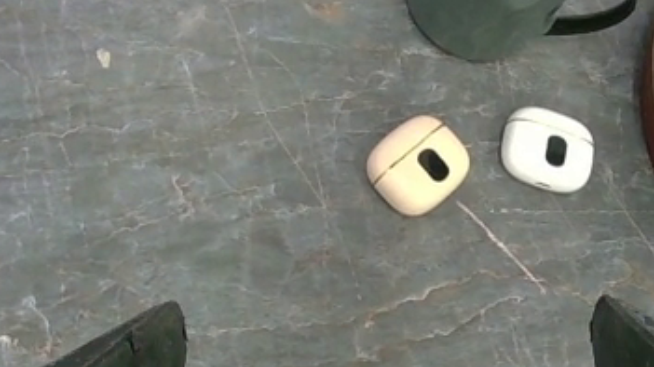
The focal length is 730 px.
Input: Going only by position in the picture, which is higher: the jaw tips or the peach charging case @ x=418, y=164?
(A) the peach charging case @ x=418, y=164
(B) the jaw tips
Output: A
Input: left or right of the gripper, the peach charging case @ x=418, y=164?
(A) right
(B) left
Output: A
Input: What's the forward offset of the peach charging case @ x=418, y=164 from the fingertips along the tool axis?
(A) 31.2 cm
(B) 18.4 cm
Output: B
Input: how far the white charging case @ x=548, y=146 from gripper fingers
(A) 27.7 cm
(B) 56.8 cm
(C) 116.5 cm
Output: A
